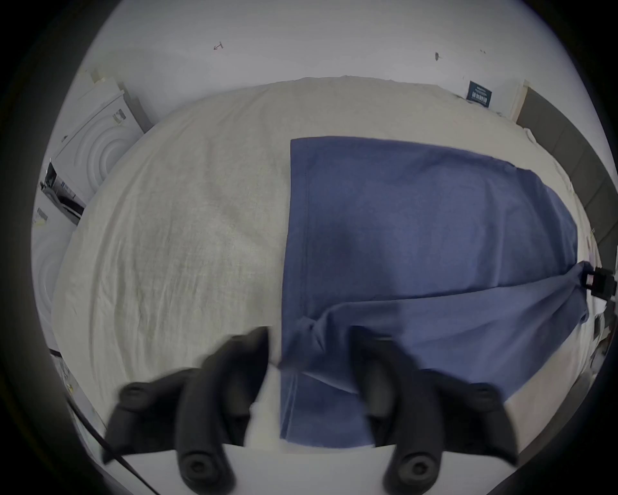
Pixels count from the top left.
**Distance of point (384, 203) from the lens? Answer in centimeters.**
It's roughly 16.8 centimetres from the lens.

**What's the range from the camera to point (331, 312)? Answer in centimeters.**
Roughly 12.9 centimetres from the viewpoint.

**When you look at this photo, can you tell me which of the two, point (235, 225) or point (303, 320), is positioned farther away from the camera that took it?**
Point (235, 225) is further.

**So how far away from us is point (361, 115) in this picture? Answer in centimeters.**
Approximately 27.0 centimetres.

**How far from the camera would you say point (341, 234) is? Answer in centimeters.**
The camera is 15.9 centimetres from point (341, 234).

